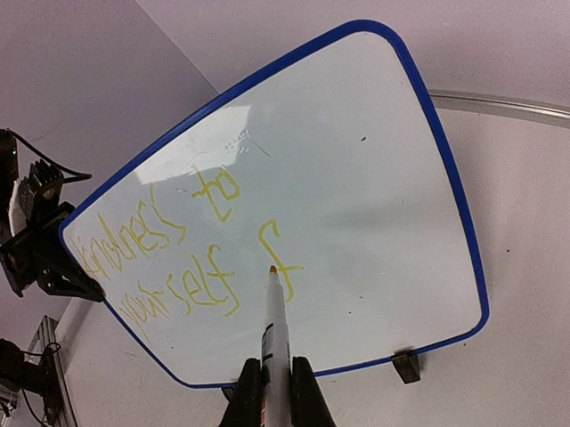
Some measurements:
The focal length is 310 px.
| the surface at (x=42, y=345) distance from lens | 55.9 centimeters |
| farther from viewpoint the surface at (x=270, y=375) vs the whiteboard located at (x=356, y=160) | The whiteboard located at (x=356, y=160) |
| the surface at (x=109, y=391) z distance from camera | 37.7 centimeters |
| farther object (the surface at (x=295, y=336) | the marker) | The surface at (x=295, y=336) |
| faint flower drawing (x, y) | No faint flower drawing in view |
